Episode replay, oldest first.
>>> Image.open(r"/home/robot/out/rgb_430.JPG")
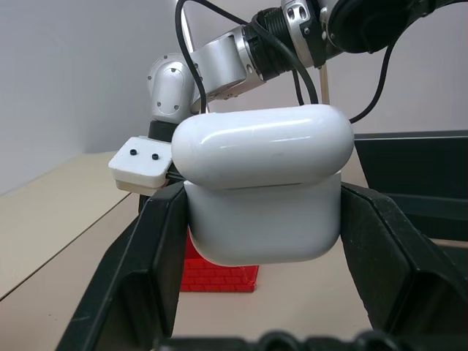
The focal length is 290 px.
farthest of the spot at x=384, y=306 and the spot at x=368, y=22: spot at x=368, y=22
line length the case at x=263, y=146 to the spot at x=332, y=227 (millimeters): 36
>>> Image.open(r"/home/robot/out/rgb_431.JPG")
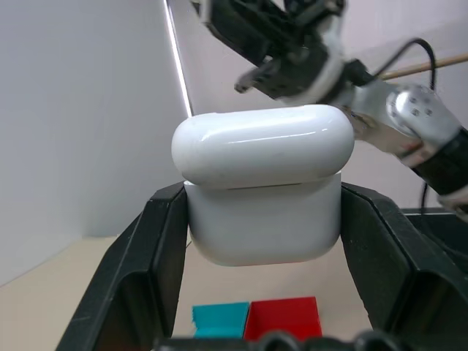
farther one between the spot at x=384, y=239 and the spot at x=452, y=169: spot at x=452, y=169
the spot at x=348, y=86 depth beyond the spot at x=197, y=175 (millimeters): 163
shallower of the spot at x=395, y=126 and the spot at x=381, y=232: spot at x=381, y=232
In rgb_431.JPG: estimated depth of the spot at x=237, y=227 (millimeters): 91
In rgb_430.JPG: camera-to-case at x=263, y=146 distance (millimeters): 74
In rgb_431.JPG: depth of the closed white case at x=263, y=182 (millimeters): 82
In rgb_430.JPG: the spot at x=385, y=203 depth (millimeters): 75
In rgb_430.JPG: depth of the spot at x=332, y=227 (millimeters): 89
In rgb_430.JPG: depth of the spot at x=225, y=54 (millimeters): 278
